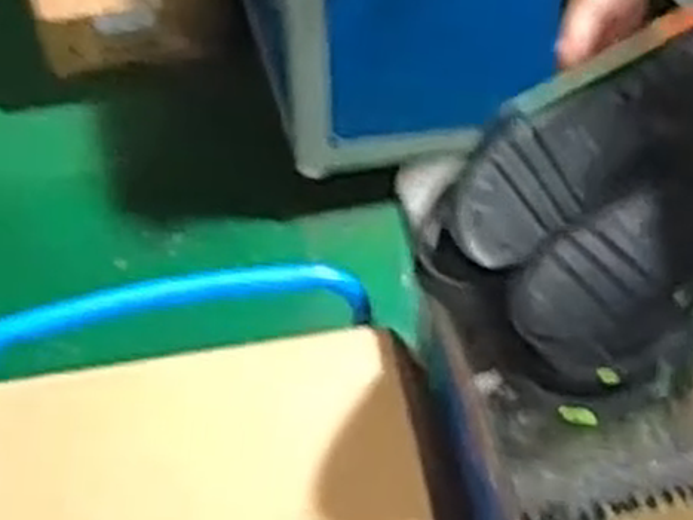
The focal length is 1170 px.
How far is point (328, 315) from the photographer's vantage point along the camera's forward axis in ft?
3.691

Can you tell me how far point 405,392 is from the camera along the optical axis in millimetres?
1018

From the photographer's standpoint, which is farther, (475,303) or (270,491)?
(270,491)

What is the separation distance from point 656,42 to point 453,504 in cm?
42.9

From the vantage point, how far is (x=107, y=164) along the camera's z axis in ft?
7.476

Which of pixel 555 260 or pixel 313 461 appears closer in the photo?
pixel 555 260

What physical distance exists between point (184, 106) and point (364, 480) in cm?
141.6

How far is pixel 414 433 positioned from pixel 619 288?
245 millimetres

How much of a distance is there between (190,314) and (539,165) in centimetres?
40.0

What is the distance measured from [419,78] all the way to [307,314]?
846 mm

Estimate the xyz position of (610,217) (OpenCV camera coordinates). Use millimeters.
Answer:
(188, -31, 824)

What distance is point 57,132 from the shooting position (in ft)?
7.395

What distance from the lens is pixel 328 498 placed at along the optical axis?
0.950 meters

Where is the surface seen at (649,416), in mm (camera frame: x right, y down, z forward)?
(230, 119, 868)

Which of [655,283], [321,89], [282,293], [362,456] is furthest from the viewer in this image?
[321,89]

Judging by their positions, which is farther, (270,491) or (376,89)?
(376,89)

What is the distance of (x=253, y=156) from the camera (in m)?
2.263

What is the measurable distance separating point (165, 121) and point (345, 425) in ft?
4.483

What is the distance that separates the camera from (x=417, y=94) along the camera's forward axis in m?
1.898

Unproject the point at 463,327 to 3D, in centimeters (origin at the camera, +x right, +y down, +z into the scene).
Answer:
(9.1, 5.3, 90.9)

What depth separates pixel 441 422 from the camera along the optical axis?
103.8 centimetres

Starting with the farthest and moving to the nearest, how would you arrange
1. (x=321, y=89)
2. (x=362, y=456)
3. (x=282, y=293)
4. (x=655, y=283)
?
(x=321, y=89), (x=282, y=293), (x=362, y=456), (x=655, y=283)

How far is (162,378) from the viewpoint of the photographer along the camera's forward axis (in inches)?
40.68
